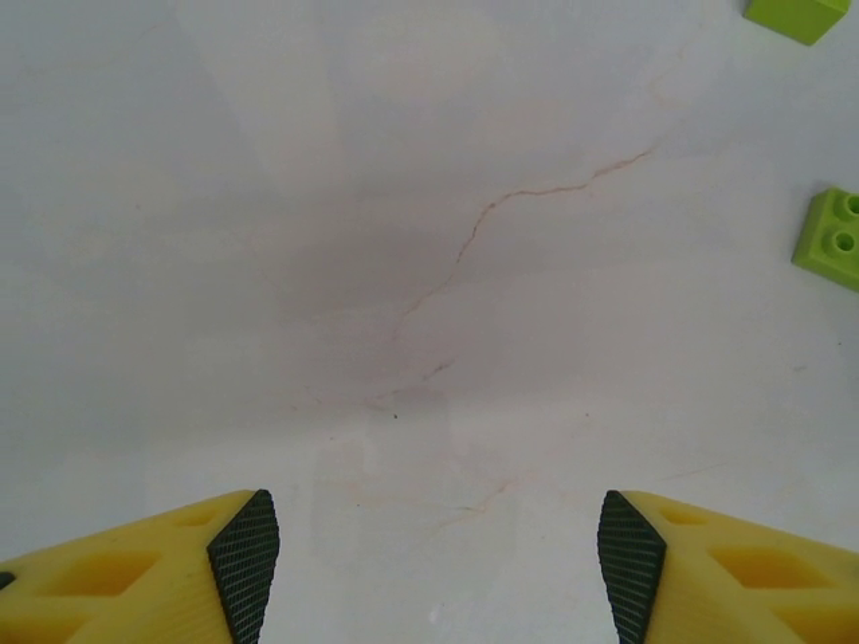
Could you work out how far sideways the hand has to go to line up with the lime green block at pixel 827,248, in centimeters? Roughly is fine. Right 15 cm
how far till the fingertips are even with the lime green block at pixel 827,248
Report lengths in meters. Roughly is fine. ~0.12 m
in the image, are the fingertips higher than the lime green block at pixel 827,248 No
